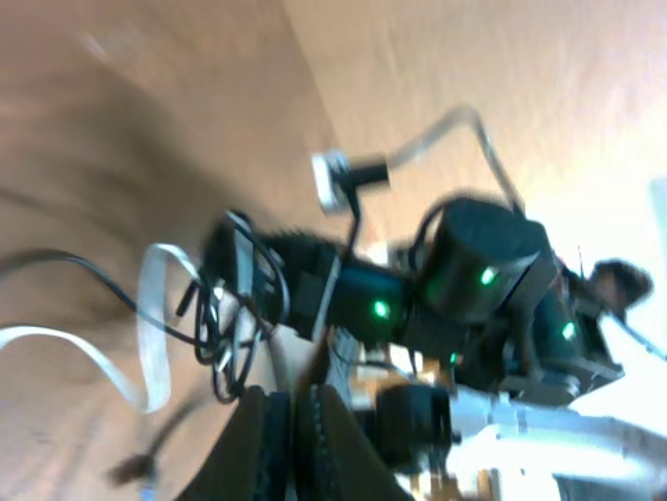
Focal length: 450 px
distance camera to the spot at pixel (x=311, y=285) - 29.5 centimetres
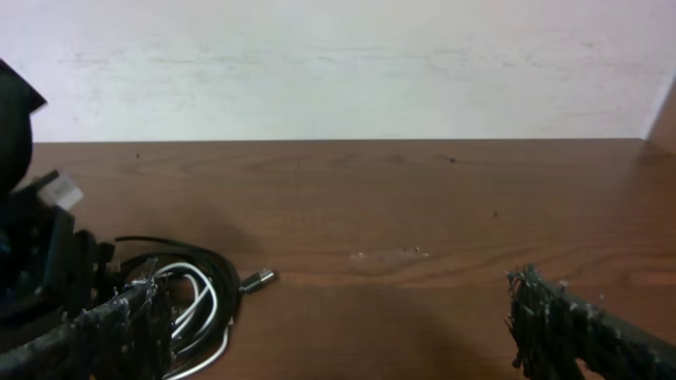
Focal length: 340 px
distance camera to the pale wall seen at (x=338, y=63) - 54.4 centimetres
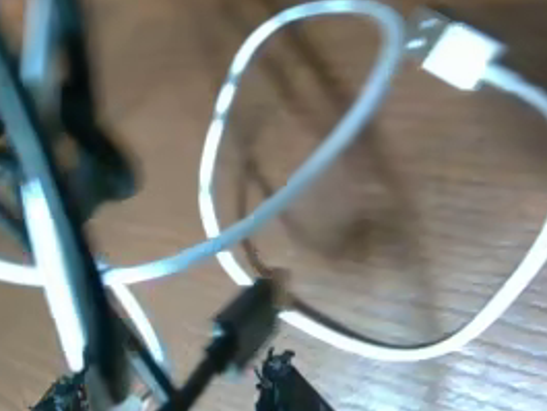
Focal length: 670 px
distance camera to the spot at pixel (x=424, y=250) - 19.3 centimetres
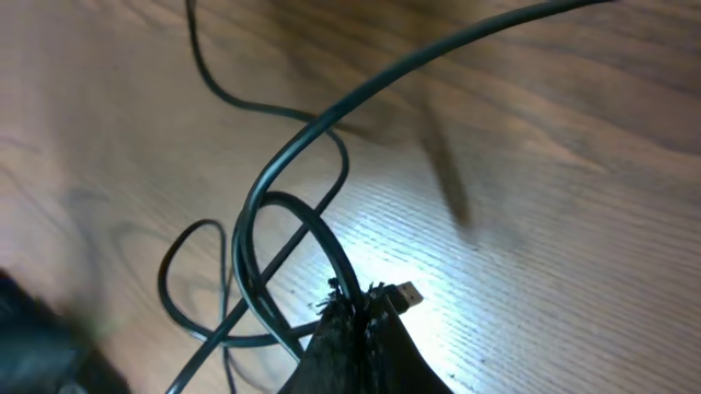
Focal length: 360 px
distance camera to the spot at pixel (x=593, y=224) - 18.7 centimetres
